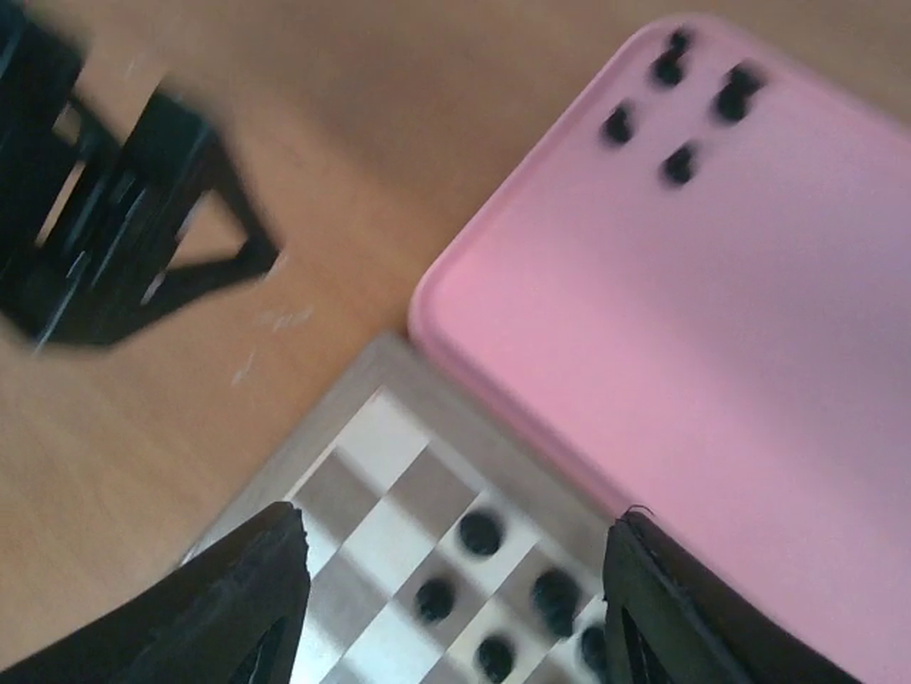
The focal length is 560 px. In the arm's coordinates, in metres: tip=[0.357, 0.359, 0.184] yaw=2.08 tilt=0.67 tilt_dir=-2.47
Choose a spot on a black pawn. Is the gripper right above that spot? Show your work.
Black pawn: at (478, 527)
Where the gripper would land: (507, 492)
Offset right in the picture ≈ -0.013 m
Offset up in the picture ≈ -0.015 m
Picture right, in the arm's axes = (cos(yaw), sin(yaw)) = (cos(2.08), sin(2.08)) = (-0.487, 0.873)
Picture up, in the arm's axes = (-sin(yaw), cos(yaw)) = (-0.873, -0.487)
Move = offset right × picture right + offset up × picture up = -0.013 × (-0.487, 0.873) + (-0.015) × (-0.873, -0.487) = (0.019, -0.004) m
Goal = tip + move = (0.357, 0.359) + (0.019, -0.004) = (0.376, 0.355) m
Length of the move = √(0.019² + (-0.004)²) = 0.019 m
Lined up (within 0.02 m)? 0.019 < 0.02, so yes
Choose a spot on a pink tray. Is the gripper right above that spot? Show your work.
Pink tray: at (698, 342)
Where the gripper would land: (507, 492)
Offset right in the picture ≈ 0.087 m
Offset up in the picture ≈ 0.067 m
Picture right, in the arm's axes = (cos(yaw), sin(yaw)) = (cos(2.08), sin(2.08)) = (-0.487, 0.873)
Picture up, in the arm's axes = (-sin(yaw), cos(yaw)) = (-0.873, -0.487)
Move = offset right × picture right + offset up × picture up = 0.087 × (-0.487, 0.873) + 0.067 × (-0.873, -0.487) = (-0.101, 0.043) m
Goal = tip + move = (0.357, 0.359) + (-0.101, 0.043) = (0.256, 0.402) m
Length of the move = √((-0.101)² + 0.043²) = 0.110 m
Lined up (within 0.02 m)? 0.110 ≥ 0.02, so no
